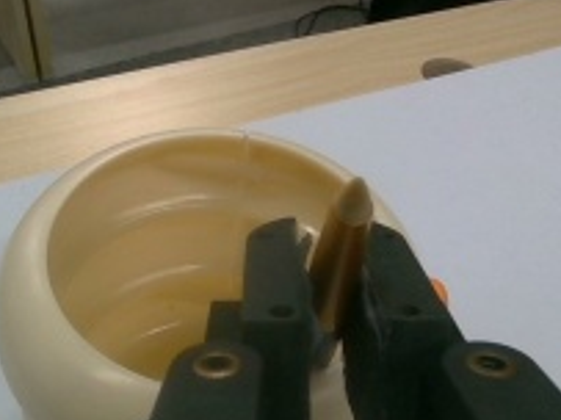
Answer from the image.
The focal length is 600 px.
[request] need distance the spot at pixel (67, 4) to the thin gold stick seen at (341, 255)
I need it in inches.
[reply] 67.8 inches
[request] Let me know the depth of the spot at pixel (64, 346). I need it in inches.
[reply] 3.8 inches
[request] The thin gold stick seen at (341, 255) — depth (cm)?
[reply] 8.9 centimetres
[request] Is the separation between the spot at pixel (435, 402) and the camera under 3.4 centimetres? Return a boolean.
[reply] false
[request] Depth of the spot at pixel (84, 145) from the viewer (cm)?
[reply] 33.6 centimetres
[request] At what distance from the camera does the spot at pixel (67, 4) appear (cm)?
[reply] 161.0 centimetres
